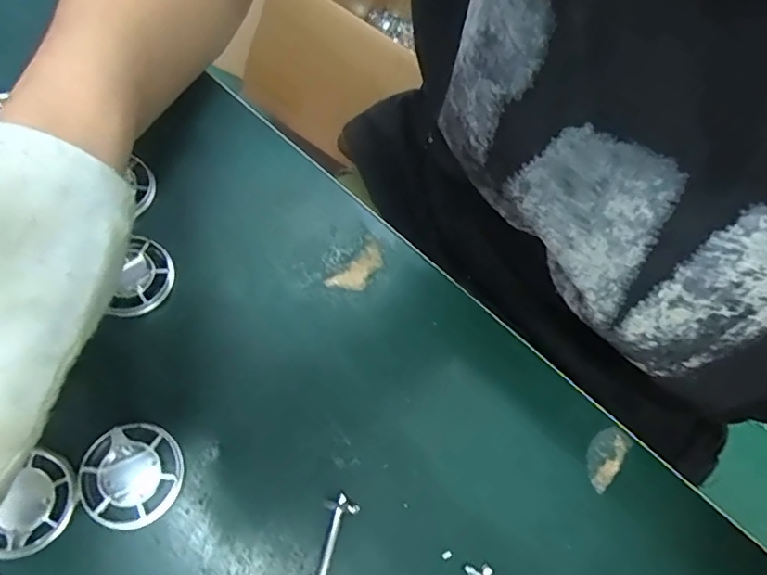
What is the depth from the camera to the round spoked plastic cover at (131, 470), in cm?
22.0
